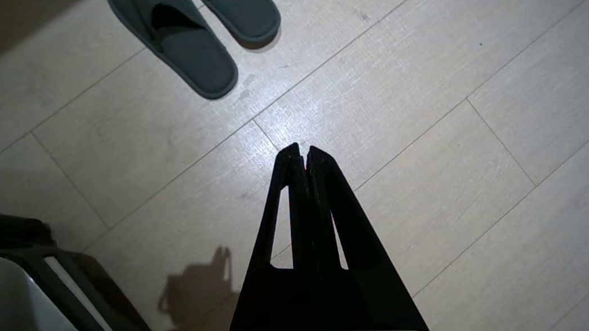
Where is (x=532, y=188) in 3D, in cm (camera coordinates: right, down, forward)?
(41.3, 4.1, 65.0)

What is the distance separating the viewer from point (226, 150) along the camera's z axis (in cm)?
58.5

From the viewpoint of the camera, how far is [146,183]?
0.56 metres

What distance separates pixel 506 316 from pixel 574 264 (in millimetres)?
154

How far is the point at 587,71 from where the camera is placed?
67.9cm

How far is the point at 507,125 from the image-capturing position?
652 mm

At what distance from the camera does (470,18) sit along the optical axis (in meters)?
0.66

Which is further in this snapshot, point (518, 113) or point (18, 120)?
point (518, 113)

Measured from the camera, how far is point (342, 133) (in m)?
0.61

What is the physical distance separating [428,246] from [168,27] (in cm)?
55.3

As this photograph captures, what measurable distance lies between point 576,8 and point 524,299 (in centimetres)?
53.0

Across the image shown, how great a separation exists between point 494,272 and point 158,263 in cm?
55.7

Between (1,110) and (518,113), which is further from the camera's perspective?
(518,113)

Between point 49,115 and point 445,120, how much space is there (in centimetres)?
64.8

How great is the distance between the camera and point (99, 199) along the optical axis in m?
0.55

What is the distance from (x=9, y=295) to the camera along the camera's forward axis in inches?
12.10

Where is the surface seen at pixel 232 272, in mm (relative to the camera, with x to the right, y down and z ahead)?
(-99, 170, 573)

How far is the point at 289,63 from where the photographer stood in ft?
1.99

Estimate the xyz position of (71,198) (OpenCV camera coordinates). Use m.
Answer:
(-0.346, 0.051, 0.547)

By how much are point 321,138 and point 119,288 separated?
39.7 cm
